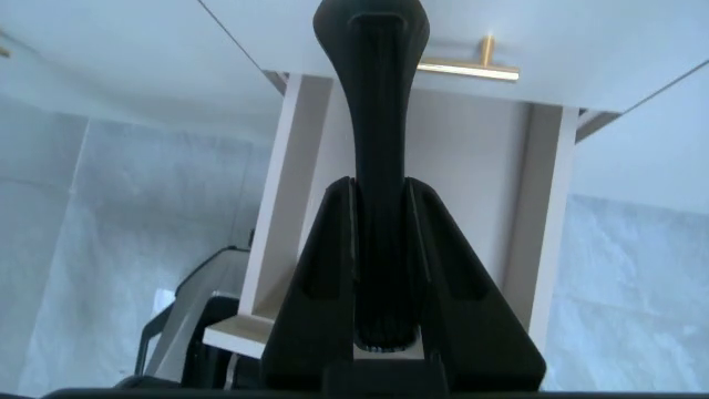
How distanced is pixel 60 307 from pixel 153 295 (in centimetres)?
32.8

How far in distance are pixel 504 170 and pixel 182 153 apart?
90.1cm

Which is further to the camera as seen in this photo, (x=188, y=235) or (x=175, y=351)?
(x=188, y=235)

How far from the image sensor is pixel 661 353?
0.813m

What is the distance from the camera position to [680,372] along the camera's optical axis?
0.804 m

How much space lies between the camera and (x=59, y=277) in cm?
112.4

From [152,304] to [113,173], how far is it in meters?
0.417

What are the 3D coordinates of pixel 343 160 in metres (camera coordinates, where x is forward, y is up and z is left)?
(0.601, 0.062, 0.014)

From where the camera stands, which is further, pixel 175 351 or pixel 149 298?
pixel 149 298

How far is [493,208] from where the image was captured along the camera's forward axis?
0.569 meters

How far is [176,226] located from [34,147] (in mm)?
431

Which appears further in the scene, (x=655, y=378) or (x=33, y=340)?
(x=33, y=340)

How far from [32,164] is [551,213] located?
1270 millimetres

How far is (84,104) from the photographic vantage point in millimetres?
807

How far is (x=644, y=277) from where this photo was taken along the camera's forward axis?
32.78 inches

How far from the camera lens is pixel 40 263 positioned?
1.098 meters

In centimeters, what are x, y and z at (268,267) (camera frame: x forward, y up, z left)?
(49.2, -9.5, 11.4)

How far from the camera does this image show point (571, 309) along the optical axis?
853 millimetres

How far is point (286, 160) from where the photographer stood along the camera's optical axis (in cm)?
48.2

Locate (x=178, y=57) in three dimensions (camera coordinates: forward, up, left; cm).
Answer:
(39.4, 15.2, 18.9)

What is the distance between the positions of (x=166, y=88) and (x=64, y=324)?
100.9cm
